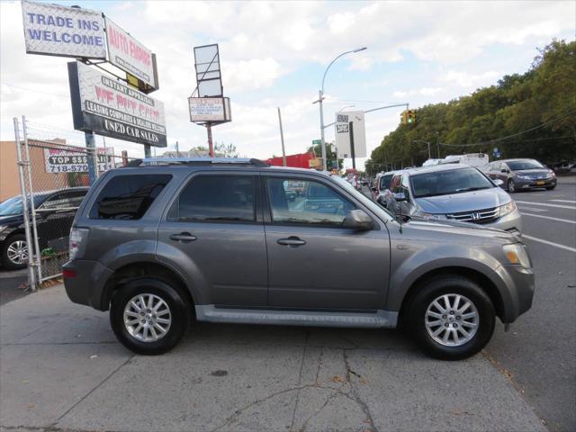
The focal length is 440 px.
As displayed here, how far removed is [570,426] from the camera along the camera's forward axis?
2.95 metres

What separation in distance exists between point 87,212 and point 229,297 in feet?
5.49

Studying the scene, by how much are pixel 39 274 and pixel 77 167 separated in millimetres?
5902

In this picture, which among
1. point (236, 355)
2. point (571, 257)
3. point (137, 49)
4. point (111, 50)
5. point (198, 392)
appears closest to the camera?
point (198, 392)

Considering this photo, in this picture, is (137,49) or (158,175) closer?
(158,175)

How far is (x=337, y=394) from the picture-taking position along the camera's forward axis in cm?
342

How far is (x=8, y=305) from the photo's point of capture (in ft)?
21.1

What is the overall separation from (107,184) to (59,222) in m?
5.62

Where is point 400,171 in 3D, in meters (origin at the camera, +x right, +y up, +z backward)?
(3.11, 1.23, -12.02)

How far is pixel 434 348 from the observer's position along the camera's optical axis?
154 inches

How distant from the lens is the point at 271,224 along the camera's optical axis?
13.5 ft

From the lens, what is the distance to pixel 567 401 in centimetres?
323

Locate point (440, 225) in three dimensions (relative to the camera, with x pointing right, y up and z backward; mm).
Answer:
(1464, -91, -4195)

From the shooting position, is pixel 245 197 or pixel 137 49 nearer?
pixel 245 197

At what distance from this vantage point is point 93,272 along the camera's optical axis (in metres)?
4.27

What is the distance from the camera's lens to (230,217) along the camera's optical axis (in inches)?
165

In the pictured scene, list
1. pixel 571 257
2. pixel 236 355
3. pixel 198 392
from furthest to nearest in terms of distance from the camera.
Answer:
1. pixel 571 257
2. pixel 236 355
3. pixel 198 392

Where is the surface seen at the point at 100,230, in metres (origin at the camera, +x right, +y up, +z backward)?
(-1.83, -0.15, -4.27)

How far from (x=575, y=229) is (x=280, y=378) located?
9352 mm

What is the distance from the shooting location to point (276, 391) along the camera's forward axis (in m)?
3.50

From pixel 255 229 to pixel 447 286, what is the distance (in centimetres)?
181

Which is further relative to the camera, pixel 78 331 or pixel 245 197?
pixel 78 331

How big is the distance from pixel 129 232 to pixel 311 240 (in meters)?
1.77
